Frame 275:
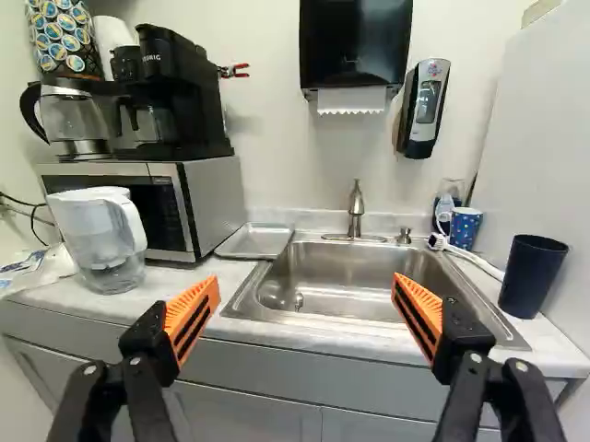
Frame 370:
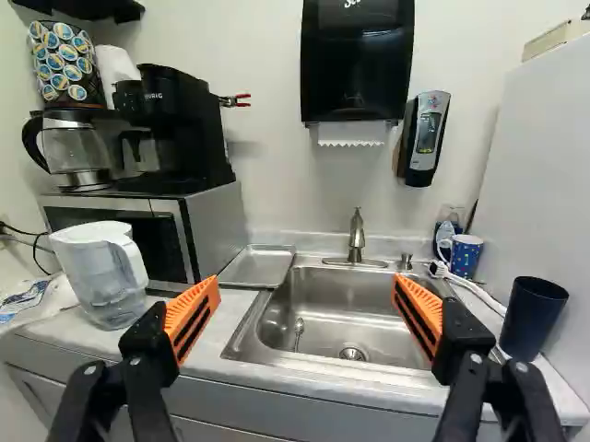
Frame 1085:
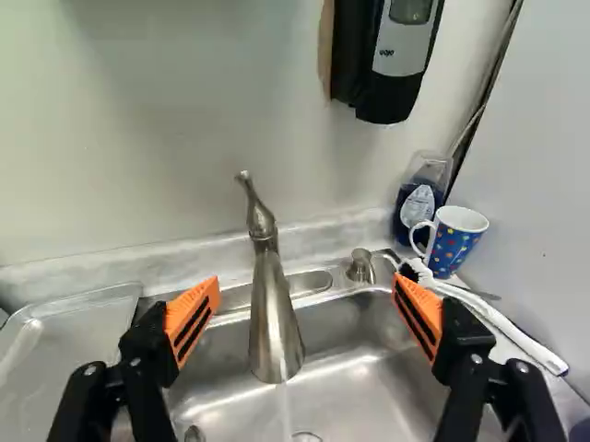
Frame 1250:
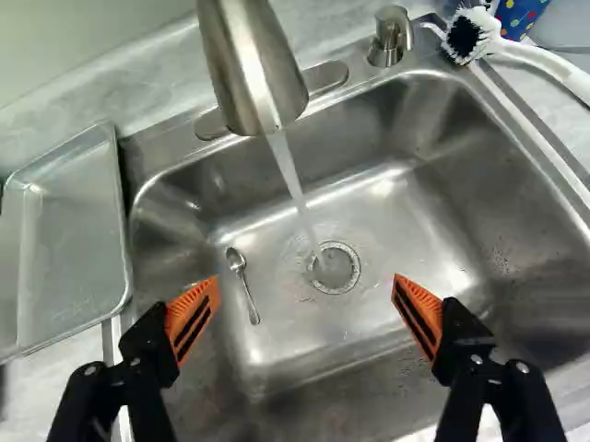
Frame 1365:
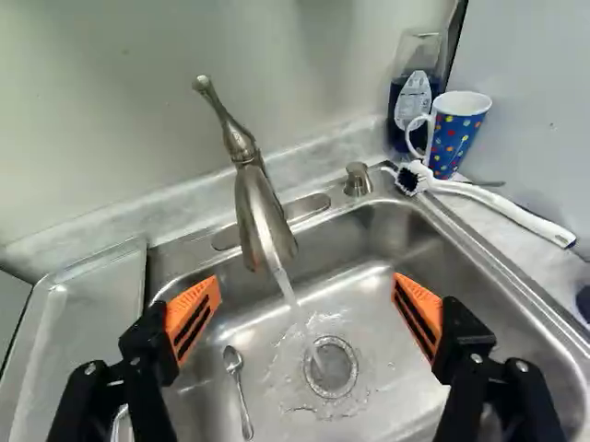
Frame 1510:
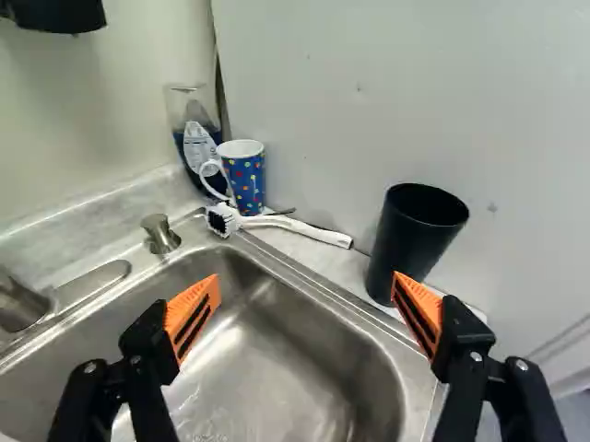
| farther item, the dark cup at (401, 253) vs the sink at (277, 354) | the sink |
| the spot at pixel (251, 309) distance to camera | 494 millimeters |
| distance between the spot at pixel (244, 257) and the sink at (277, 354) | 220 millimeters |
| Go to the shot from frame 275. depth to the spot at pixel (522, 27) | 601 millimeters |
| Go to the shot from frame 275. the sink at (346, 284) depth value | 876 millimeters |
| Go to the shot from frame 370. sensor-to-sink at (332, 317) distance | 866 millimeters |
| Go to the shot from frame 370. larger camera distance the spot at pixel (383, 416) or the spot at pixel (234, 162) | the spot at pixel (234, 162) |
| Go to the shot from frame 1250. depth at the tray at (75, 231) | 323 millimeters |
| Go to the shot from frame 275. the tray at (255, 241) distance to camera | 848 millimeters |
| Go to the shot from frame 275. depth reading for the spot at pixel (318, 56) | 594 millimeters |
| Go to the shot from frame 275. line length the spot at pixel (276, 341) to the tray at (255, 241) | 456 millimeters |
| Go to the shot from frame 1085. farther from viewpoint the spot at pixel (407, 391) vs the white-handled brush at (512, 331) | the spot at pixel (407, 391) |
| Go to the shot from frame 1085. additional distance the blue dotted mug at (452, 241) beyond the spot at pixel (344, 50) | 107 millimeters |
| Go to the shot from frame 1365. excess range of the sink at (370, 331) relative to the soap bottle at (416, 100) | 81 millimeters |
